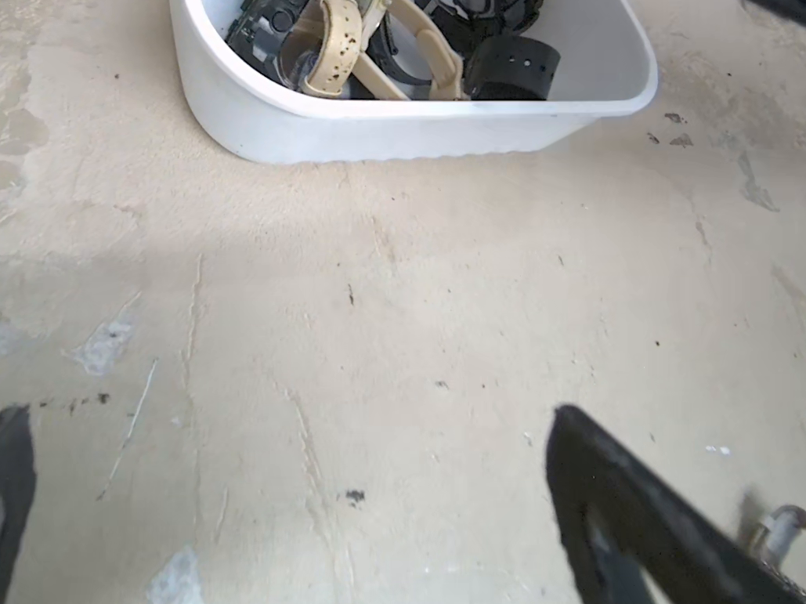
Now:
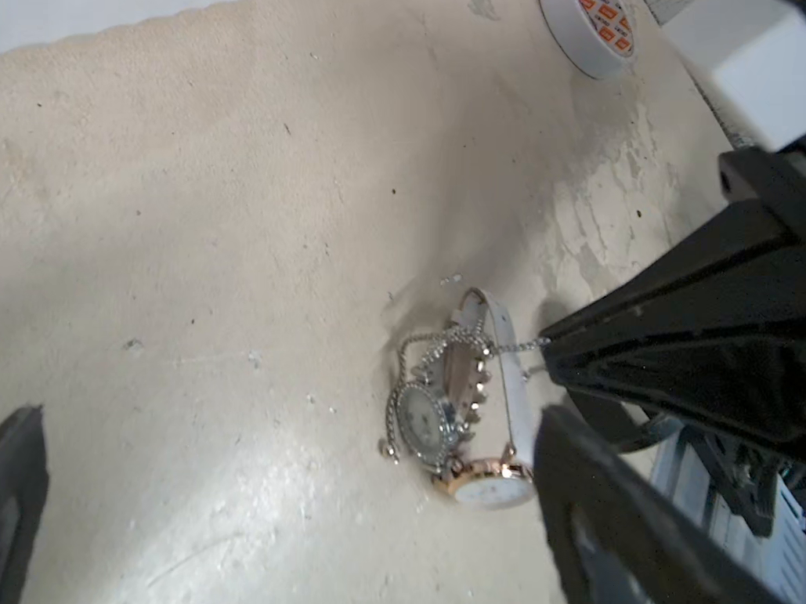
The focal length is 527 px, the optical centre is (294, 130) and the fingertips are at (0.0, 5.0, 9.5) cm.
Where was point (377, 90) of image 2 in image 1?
[642, 248]
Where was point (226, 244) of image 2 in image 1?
[510, 336]
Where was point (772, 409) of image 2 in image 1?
out of view
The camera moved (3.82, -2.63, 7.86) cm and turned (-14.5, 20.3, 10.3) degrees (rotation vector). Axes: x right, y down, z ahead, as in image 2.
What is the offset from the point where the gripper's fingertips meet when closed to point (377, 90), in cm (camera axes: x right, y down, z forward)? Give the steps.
In image 1: (642, 248)
Lens distortion: small
Corrected for the turn = (642, 248) rotated by (14.5, -20.3, -10.3) degrees = (417, 66)
Shift in x = 417 - 377 = 40 px
Pixels from centre = 417 - 294 = 123 px
Depth = (focal length * move right - pixels from centre * move ahead) / shift = (527 * 3.82 - 123 * 7.86) / 40 = (2013.14 - 966.78) / 40 = 1046.36 / 40 = 26.2 cm
Right of the camera ~ 4.1 cm
Down from the camera ~ -1.8 cm
Offset = (right, down, depth) - fingertips = (4.1, -1.8, 26.2) - (0.0, 5.0, 9.5) = (4.1, -6.8, 16.7) cm
Between the fingers? no
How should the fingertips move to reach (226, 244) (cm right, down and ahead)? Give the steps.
In image 1: (510, 336)
Lens distortion: small
Corrected for the turn = (510, 336) rotated by (14.5, -20.3, -10.3) degrees = (324, 163)
Shift in x = 324 - 226 = 98 px
Pixels from centre = 324 - 294 = 30 px
Depth = (focal length * move right - pixels from centre * move ahead) / shift = (527 * 3.82 - 30 * 7.86) / 98 = (2013.14 - 235.8) / 98 = 1777.34 / 98 = 18.1 cm
Right of the camera ~ -2.3 cm
Down from the camera ~ 3.7 cm
Offset = (right, down, depth) - fingertips = (-2.3, 3.7, 18.1) - (0.0, 5.0, 9.5) = (-2.3, -1.3, 8.6) cm
Between the fingers? no
